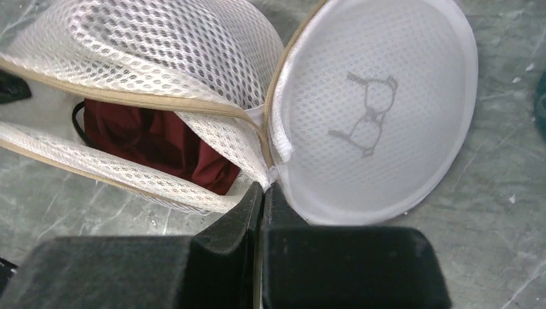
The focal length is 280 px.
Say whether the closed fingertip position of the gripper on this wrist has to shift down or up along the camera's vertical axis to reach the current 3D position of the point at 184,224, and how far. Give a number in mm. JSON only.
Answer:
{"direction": "down", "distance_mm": 44}

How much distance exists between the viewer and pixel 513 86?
218 millimetres

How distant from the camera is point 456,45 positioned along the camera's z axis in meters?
0.18

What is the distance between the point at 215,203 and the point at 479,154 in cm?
20.6

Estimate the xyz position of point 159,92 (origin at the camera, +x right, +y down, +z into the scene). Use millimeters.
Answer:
(-54, -28, 126)

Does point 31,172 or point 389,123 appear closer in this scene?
point 389,123

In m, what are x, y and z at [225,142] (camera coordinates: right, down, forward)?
(-0.025, -0.005, 0.133)

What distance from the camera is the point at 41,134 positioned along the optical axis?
16.2 centimetres

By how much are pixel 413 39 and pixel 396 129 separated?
0.06 meters

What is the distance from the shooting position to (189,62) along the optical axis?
136 millimetres

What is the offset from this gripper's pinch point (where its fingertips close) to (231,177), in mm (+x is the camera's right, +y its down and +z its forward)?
(-22, -4, 17)

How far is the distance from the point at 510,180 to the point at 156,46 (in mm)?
261

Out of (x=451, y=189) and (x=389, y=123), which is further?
(x=451, y=189)

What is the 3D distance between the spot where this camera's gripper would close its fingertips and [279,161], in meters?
0.01

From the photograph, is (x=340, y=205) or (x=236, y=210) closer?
(x=236, y=210)

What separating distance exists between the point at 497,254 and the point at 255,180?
0.20m

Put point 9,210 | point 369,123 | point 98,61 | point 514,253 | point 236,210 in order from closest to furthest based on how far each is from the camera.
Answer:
point 236,210 → point 98,61 → point 369,123 → point 514,253 → point 9,210

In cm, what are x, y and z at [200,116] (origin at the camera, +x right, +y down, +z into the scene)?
(-3.7, -1.8, 13.2)

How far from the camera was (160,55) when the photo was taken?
13.3 cm

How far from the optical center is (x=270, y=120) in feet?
0.48

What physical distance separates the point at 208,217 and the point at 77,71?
0.495 feet

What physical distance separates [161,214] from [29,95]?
132 mm

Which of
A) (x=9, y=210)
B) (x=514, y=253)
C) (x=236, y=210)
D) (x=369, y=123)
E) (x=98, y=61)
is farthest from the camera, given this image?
(x=9, y=210)

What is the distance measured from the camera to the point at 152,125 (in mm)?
191

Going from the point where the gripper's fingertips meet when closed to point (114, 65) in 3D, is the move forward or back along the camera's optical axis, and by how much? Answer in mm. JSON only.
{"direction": "back", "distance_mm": 18}

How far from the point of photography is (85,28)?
129 mm

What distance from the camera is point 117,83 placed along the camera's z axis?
0.421ft
